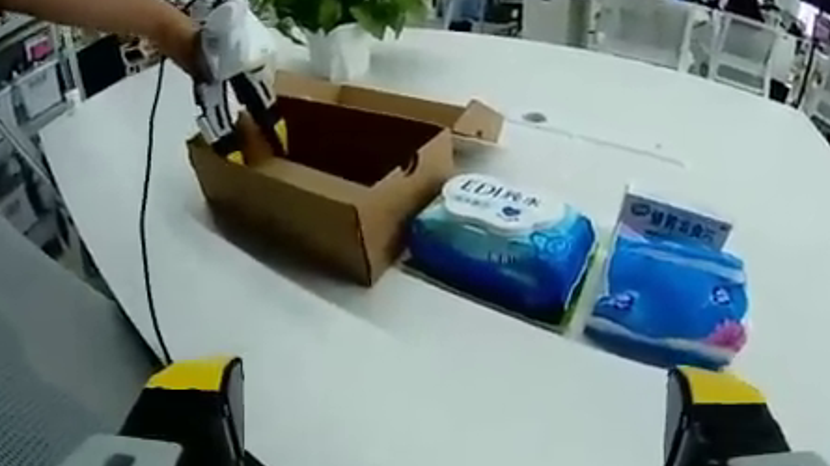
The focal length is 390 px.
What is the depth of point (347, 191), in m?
0.459
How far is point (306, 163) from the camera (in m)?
0.520
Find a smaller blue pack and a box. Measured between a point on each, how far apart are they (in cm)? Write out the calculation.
Smaller blue pack: at (506, 245), depth ≈ 30.0 cm
Box: at (370, 159), depth ≈ 46.4 cm
Difference in the image plane ≈ 16.1 cm
Depth difference = 46.4 − 30.0 = 16.4 cm
Distance = √(difference in the image plane² + depth difference²) = √(16.1² + 16.4²) = 23.0 cm
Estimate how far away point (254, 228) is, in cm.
39.5
